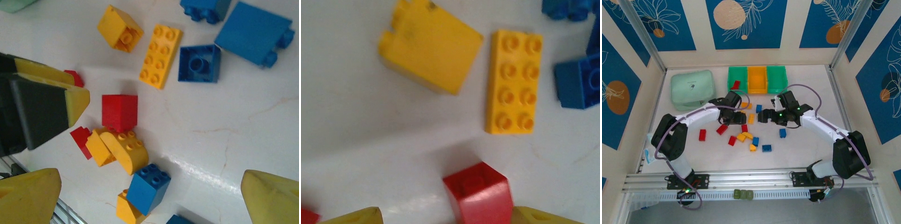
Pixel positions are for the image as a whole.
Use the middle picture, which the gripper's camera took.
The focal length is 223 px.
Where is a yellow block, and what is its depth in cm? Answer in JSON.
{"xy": [431, 53], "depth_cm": 10.1}
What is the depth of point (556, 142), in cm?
16.9
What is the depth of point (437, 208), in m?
0.15
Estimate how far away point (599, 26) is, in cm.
15.4
